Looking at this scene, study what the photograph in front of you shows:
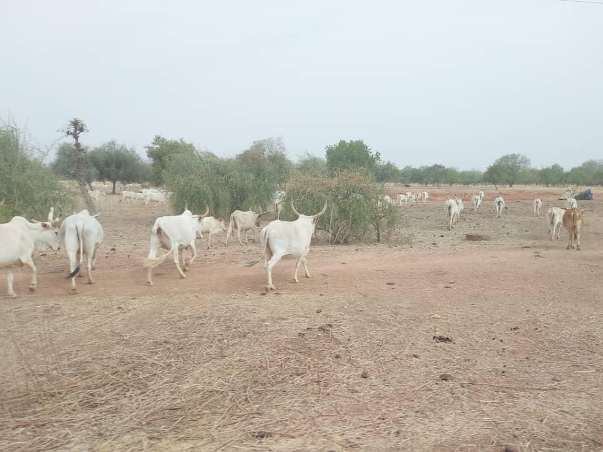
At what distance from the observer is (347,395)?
4.16 m

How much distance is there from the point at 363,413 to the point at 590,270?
26.6 feet

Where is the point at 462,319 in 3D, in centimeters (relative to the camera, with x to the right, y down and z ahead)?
(228, 132, 638)

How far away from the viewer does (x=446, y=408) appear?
393 centimetres

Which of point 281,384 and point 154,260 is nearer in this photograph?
point 281,384

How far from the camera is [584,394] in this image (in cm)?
417

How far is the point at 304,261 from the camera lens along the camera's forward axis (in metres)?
9.03

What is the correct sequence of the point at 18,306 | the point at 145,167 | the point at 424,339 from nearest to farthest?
the point at 424,339, the point at 18,306, the point at 145,167

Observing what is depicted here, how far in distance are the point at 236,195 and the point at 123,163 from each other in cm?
2605

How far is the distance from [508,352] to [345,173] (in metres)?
10.6

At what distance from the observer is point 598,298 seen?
24.5ft

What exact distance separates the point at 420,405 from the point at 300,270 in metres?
6.07

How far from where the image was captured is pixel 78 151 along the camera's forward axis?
22004mm

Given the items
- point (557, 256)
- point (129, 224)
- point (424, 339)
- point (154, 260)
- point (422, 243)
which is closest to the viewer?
point (424, 339)

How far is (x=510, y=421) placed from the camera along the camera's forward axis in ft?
12.1

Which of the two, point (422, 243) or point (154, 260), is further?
point (422, 243)

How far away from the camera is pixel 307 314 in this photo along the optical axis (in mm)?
6473

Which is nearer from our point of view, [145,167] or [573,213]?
[573,213]

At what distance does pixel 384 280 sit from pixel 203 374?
4.91 meters

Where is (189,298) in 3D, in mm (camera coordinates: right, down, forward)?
(-1830, 1188, 7509)

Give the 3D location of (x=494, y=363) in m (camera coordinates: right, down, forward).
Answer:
(2.10, 1.50, 4.90)

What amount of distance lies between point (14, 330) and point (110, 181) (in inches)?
1700

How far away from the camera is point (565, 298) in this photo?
24.5ft
